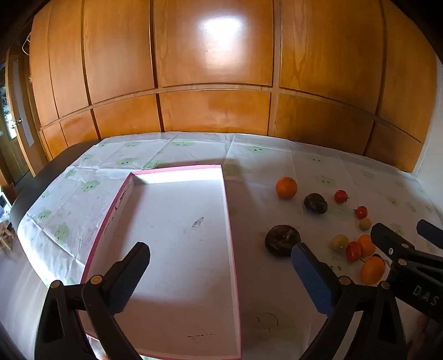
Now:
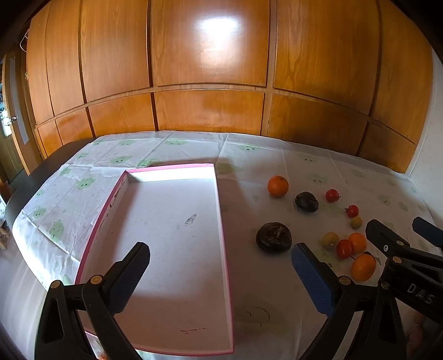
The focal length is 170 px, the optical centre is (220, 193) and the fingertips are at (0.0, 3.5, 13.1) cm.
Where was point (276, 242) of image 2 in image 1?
[286, 246]
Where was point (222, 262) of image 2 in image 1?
[230, 267]
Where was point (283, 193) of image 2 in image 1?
[291, 194]
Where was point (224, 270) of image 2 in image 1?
[232, 275]
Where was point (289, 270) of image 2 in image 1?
[292, 272]
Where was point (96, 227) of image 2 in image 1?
[101, 230]
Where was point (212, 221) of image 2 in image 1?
[220, 224]
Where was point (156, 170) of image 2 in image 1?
[162, 172]
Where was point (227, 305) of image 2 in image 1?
[235, 311]
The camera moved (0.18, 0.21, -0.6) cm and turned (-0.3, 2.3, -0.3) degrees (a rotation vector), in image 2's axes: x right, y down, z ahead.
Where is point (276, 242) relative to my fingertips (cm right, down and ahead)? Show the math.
Same point in image 1: (286, 246)
Lens distortion: small
With the camera's turn undone = (286, 246) rotated by (0.3, -2.3, 0.3) degrees = (278, 245)
Parallax in y = 245 - 242 = 3 px, too small to triangulate
Estimated depth ≈ 20.1 cm
Right of the camera ≈ 7.2 cm
Down from the camera ≈ 6.3 cm
Offset = (right, down, depth) - fingertips = (7.2, 6.3, 20.1) - (0.0, 3.5, 13.1) = (7.2, 2.8, 7.0) cm
Between the fingers? no
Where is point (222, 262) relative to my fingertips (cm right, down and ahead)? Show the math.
Same point in image 1: (230, 267)
Lens distortion: small
With the camera's turn undone = (230, 267) rotated by (0.3, -2.3, 0.3) degrees = (223, 266)
Parallax in y = 266 - 262 = 4 px, too small to triangulate
Estimated depth ≈ 18.7 cm
Right of the camera ≈ 0.3 cm
Down from the camera ≈ 8.2 cm
Offset = (right, down, depth) - fingertips = (0.3, 8.2, 18.7) - (0.0, 3.5, 13.1) = (0.3, 4.7, 5.6) cm
Between the fingers? no
